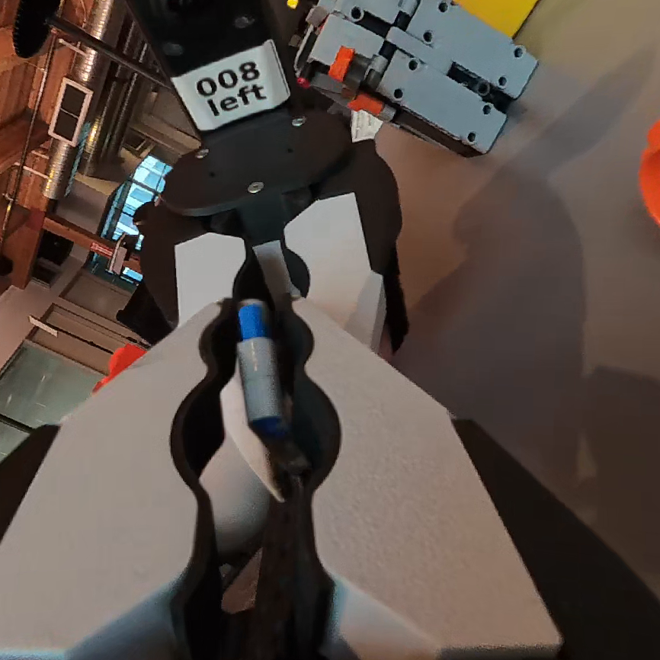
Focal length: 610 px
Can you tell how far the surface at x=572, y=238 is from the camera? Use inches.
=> That's 9.5 inches.
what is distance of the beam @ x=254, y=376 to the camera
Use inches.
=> I'd say 4.6 inches.
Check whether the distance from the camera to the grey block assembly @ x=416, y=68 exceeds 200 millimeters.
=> yes
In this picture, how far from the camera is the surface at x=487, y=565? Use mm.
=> Somewhere near 74 millimeters.
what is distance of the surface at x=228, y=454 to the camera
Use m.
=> It's about 0.362 meters away.
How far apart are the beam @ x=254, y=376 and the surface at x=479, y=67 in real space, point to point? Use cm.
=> My estimate is 29.3 centimeters.
